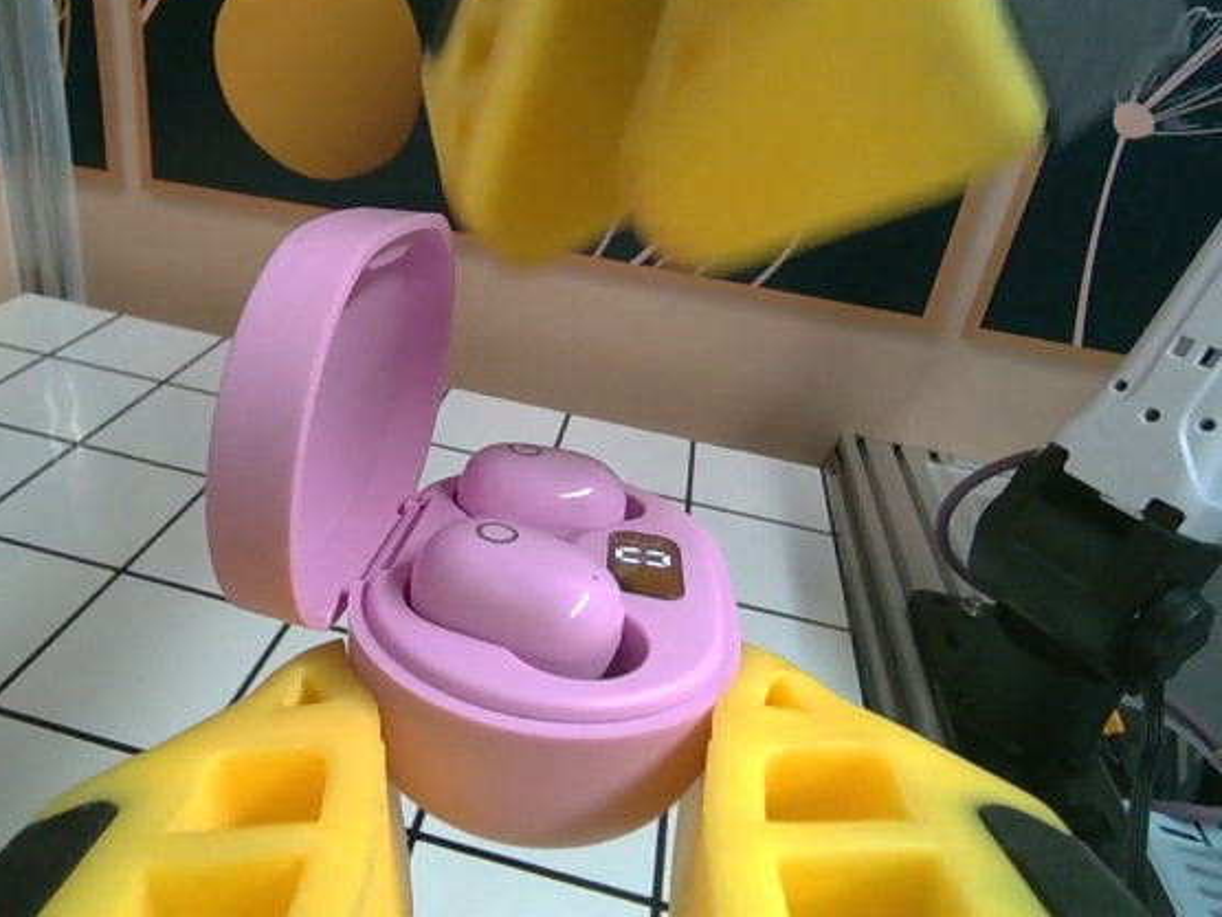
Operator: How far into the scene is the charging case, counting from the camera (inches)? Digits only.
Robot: 3
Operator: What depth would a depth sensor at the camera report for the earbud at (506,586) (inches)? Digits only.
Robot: 3
